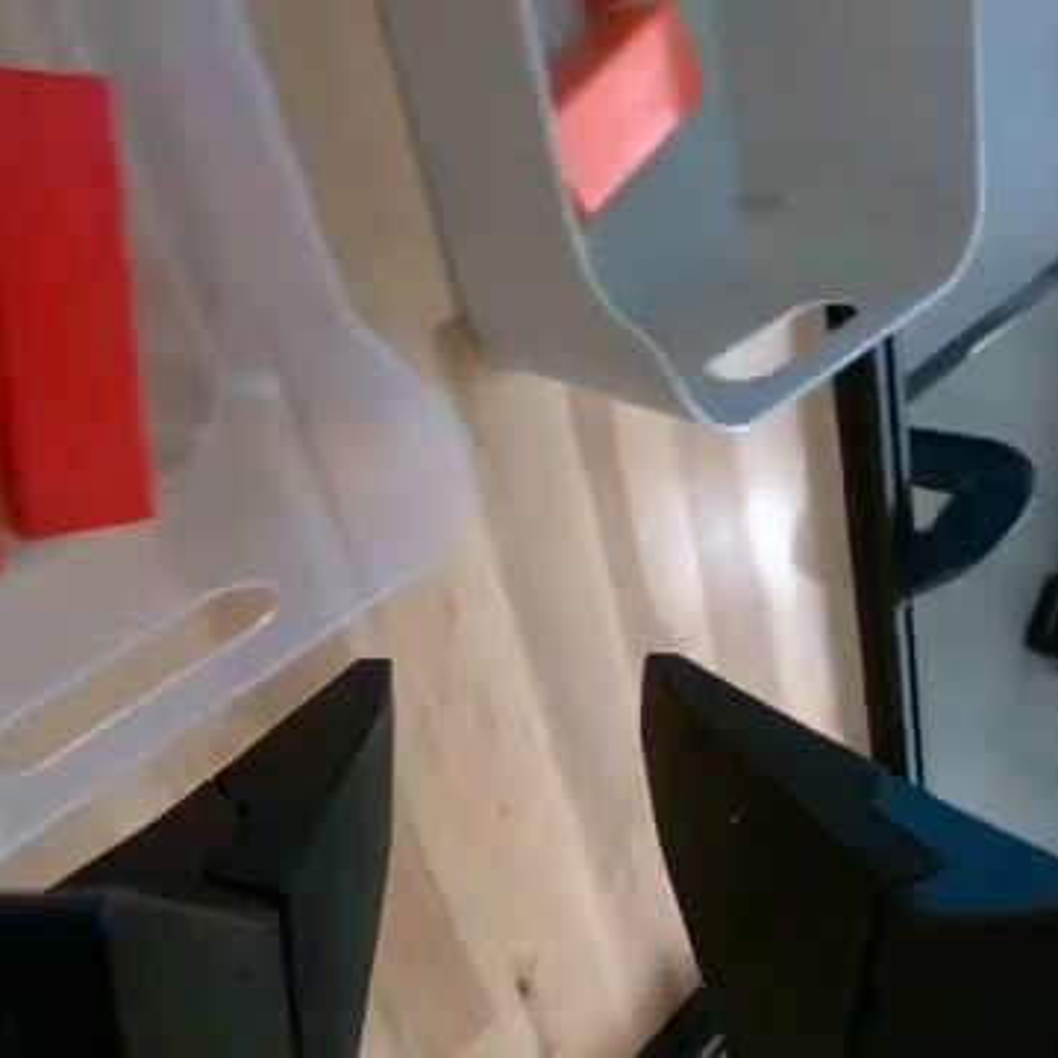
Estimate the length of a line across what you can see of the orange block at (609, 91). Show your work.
Actual span ≈ 3.5 cm
Endpoints: (568, 53), (662, 141)
Span in pixels = √((662 − 568)² + (141 − 53)²) = 129 px
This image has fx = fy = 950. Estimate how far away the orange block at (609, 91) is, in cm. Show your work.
Depth = focal length × actual span ÷ span in pixels = 950 × 3.5 ÷ 129 = 25.8 cm
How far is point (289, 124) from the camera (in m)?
0.228
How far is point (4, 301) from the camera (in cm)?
17.9
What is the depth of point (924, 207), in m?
0.283
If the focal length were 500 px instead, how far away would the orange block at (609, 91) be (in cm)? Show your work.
Depth = focal length × actual span ÷ span in pixels = 500 × 3.5 ÷ 129 = 13.6 cm
